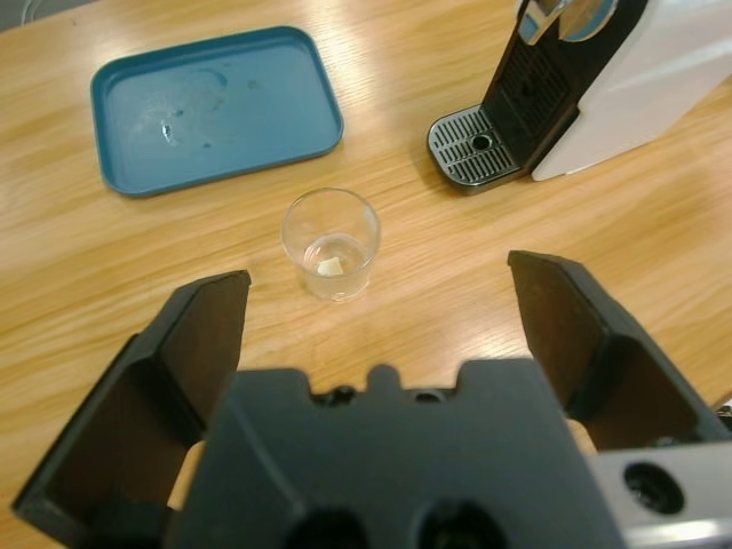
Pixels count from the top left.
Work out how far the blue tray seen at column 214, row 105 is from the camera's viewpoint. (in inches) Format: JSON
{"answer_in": 14}
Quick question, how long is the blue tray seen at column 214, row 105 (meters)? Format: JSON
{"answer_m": 0.24}
